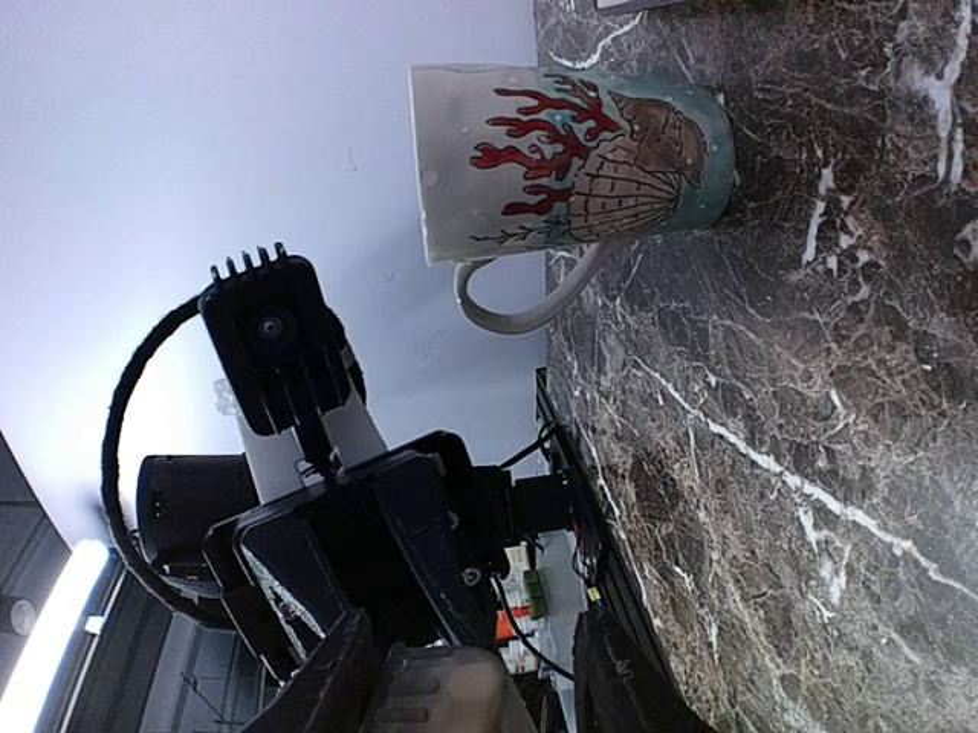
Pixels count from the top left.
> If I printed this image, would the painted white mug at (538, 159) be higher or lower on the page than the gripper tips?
In the image, the painted white mug at (538, 159) appears higher than the gripper tips.
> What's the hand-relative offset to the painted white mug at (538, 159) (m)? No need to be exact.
Estimate: 0.02m right, 0.08m up and 0.14m forward.
